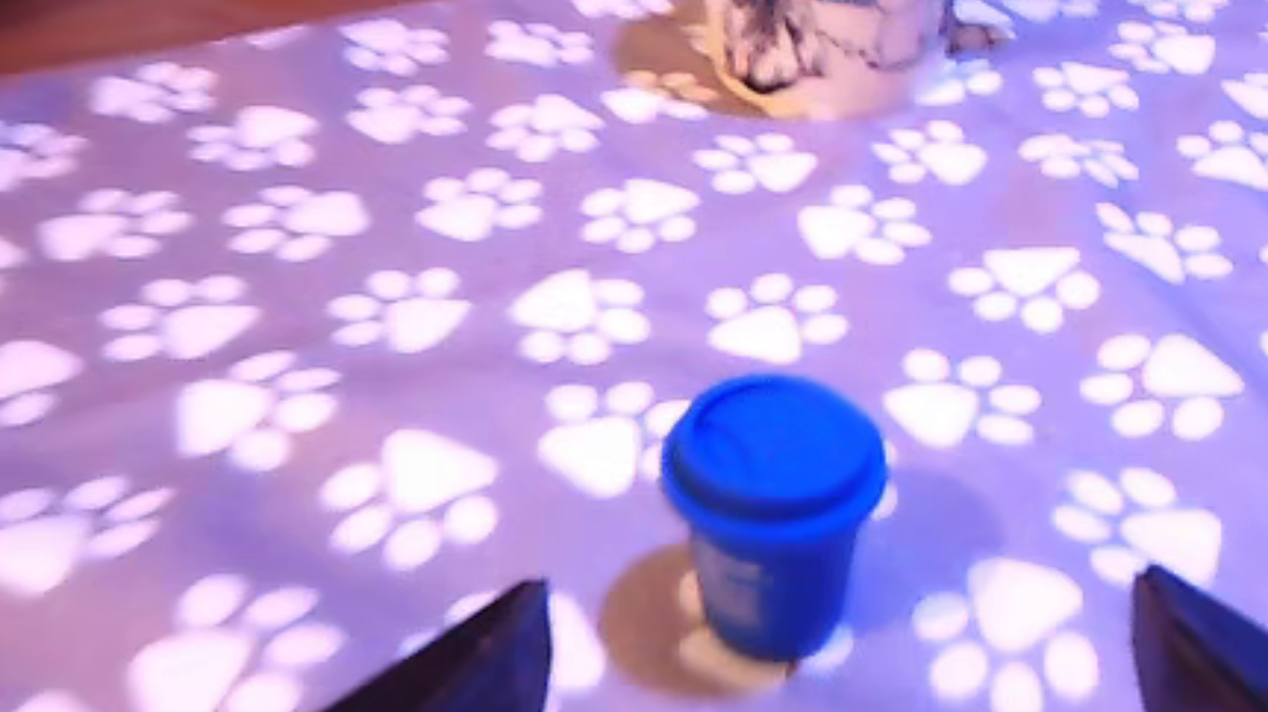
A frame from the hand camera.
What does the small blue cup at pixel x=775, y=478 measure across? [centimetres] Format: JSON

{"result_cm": 3}

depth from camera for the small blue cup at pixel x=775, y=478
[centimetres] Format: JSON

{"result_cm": 20}

